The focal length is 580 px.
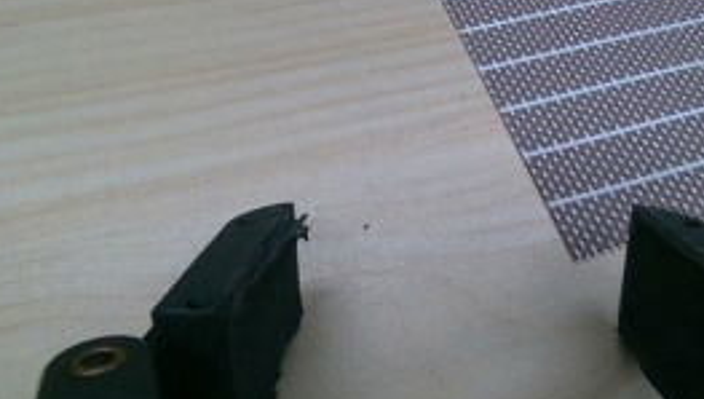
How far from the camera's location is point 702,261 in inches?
2.69

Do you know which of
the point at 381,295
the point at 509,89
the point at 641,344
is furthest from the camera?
the point at 509,89

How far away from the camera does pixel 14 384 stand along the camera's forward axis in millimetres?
105

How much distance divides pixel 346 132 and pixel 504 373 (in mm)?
60

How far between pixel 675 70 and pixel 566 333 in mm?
72

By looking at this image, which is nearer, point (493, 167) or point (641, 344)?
point (641, 344)

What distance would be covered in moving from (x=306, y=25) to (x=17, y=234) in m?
0.077

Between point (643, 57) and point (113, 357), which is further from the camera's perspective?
point (643, 57)

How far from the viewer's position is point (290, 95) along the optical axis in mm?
134

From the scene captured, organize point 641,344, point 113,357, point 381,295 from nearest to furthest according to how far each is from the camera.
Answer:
point 113,357 < point 641,344 < point 381,295

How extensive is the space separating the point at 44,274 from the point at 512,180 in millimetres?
93

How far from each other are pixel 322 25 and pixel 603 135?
71 mm

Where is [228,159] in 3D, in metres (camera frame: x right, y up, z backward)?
(-0.025, 0.008, -0.126)

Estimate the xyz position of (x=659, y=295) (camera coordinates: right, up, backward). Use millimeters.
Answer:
(43, -14, -77)

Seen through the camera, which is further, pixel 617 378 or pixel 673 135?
pixel 673 135

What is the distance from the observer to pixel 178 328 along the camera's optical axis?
6.6 centimetres

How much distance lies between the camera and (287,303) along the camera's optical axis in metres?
0.086

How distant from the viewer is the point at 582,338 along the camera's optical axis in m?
0.100

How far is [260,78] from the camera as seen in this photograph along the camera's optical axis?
13.7 centimetres

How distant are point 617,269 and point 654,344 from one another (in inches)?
1.17

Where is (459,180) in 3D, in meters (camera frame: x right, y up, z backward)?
(0.022, 0.004, -0.119)

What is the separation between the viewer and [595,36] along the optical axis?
0.137 m

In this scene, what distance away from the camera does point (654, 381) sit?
8.1 cm
